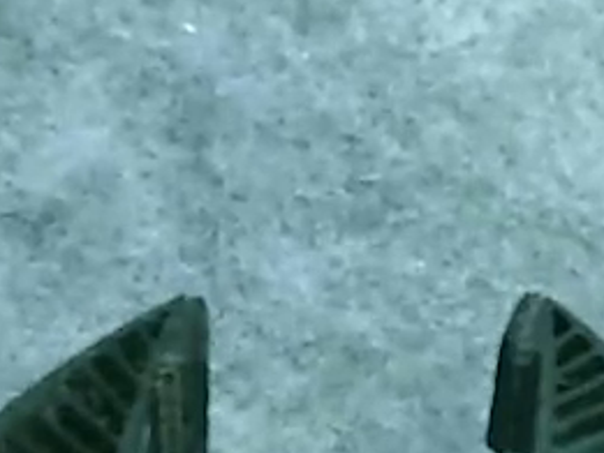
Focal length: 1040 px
Taking 200 millimeters as the threshold, is pixel (575, 38) beyond it from the camera?
=> No.
How far off is pixel (188, 12) from whoever took this picture?
=> 132 millimeters.
distance from camera to pixel (292, 195)?
=> 135 millimeters.
How far does pixel (72, 130) lie from the point of view of this shot?
=> 132 millimeters.
Range to pixel (28, 340)?
=> 135 millimeters.
Give me the range from the camera to pixel (369, 276).
=> 137 millimeters.
Quick check: how far is pixel (28, 340) from pixel (593, 437)?
=> 71 millimeters.
